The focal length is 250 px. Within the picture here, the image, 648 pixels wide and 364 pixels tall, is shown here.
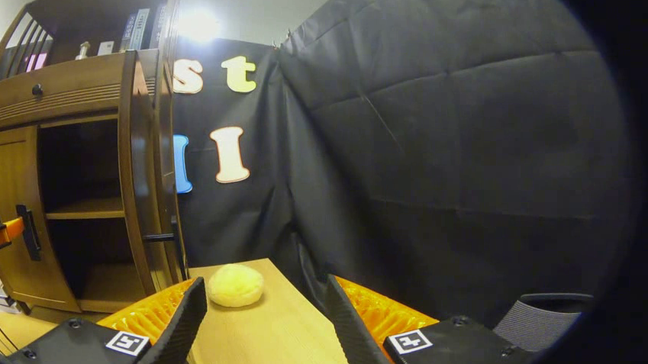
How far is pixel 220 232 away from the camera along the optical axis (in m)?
1.167

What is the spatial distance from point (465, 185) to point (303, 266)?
884mm

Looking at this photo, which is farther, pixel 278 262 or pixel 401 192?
pixel 278 262

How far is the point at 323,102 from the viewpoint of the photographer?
975 mm

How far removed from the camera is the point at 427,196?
595 mm

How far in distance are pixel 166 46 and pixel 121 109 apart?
43.0cm

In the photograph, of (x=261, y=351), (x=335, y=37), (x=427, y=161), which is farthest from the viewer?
(x=335, y=37)

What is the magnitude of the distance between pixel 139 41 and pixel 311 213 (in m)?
0.996

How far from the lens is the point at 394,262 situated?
72.8 centimetres

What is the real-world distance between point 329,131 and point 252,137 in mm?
532

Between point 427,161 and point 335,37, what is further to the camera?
point 335,37

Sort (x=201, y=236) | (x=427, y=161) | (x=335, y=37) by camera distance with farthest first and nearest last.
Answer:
(x=201, y=236) > (x=335, y=37) > (x=427, y=161)

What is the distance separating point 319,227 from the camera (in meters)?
1.063

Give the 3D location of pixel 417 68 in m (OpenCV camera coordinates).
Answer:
(0.270, -0.333, 0.563)

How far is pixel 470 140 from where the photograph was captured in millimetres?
477

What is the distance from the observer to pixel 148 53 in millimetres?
341

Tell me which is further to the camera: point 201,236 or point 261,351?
point 201,236

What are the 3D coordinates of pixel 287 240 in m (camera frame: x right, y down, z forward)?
(-0.187, 0.360, 1.279)

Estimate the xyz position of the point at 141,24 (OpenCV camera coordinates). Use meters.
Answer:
(-0.472, -0.515, 0.407)

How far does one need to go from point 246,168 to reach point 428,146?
960 millimetres

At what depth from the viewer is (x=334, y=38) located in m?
0.867

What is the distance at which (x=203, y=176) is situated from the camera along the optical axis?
112.5 centimetres

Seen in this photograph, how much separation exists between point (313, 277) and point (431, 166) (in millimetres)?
818
